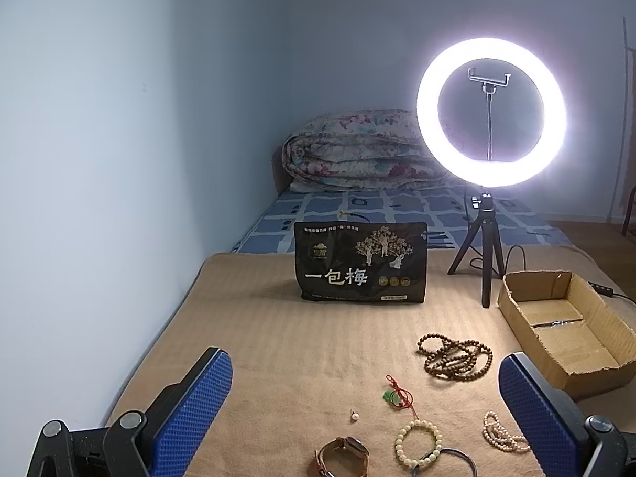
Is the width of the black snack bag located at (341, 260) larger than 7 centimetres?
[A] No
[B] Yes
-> [B]
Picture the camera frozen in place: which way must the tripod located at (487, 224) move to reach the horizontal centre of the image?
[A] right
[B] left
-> [B]
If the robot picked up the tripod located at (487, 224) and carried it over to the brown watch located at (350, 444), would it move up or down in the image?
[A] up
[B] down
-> [B]
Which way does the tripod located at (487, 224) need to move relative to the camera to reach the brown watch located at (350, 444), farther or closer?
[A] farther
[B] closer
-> [B]
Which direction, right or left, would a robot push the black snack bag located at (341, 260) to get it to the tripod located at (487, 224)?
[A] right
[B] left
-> [A]
